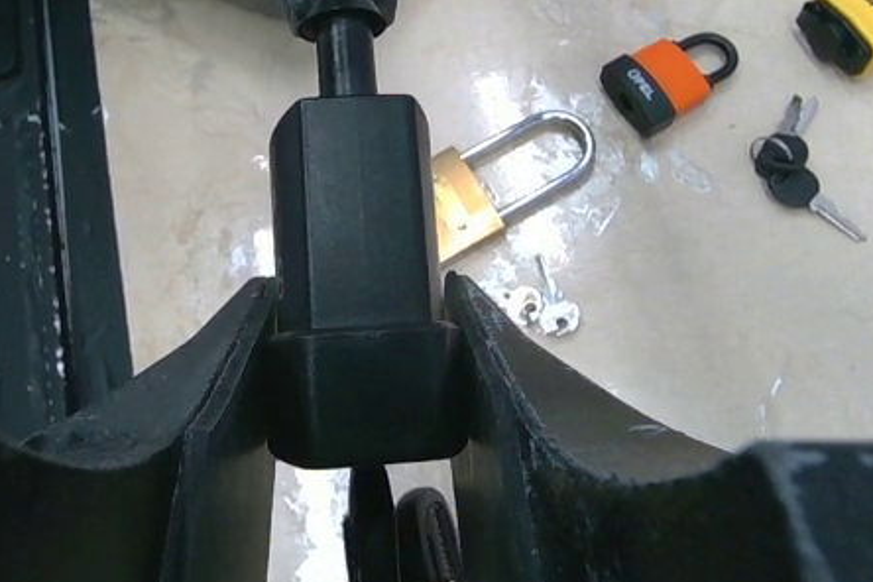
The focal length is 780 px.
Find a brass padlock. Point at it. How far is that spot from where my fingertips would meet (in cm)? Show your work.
Where the fingertips would meet: pixel (366, 292), depth ≈ 14.9 cm
Brass padlock: pixel (468, 217), depth ≈ 41.8 cm
Ahead = object depth - fingertip depth = 41.8 - 14.9 = 26.9 cm
Right of the fingertips ≈ 5.3 cm
Down from the fingertips ≈ -0.8 cm
Straight-line distance = sqrt(ahead^2 + right^2 + down^2) = sqrt(26.9^2 + 5.3^2 + (-0.8)^2) = 27.4 cm
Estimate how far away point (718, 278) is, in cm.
39.5
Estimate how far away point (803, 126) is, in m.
0.413
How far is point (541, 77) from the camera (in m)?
0.456
